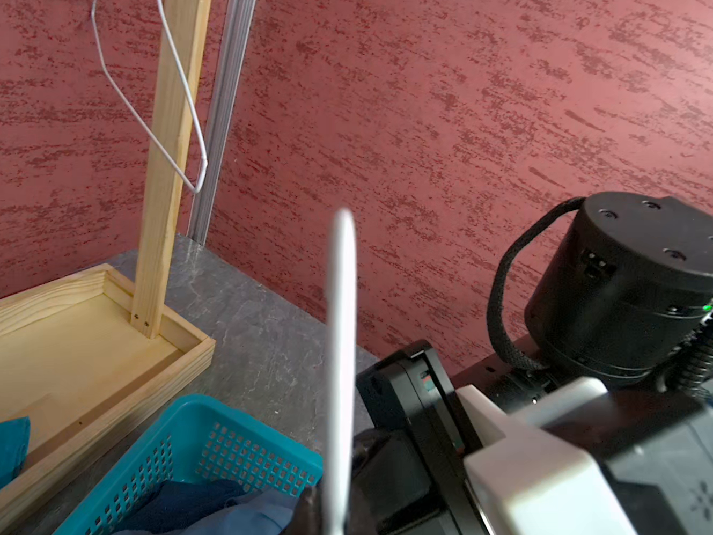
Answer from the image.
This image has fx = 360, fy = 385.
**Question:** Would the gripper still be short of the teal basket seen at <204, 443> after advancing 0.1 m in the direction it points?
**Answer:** yes

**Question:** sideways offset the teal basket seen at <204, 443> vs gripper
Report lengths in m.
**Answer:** left: 0.154 m

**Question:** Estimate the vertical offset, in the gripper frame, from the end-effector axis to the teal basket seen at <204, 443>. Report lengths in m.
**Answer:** down: 0.256 m

